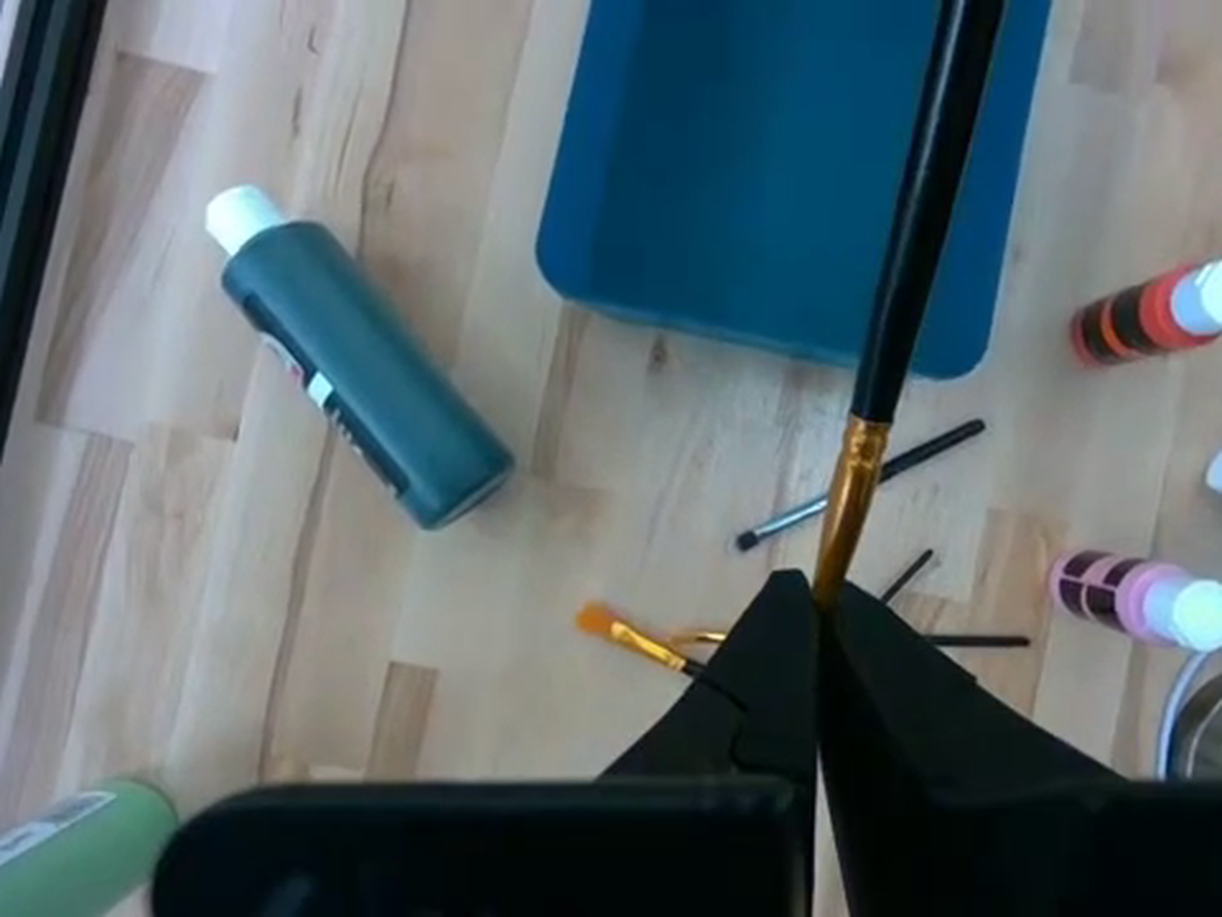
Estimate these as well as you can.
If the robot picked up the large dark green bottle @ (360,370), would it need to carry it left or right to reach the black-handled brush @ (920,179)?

right

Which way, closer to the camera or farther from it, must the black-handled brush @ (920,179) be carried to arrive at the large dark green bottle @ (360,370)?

farther

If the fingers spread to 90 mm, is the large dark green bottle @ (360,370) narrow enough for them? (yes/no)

yes

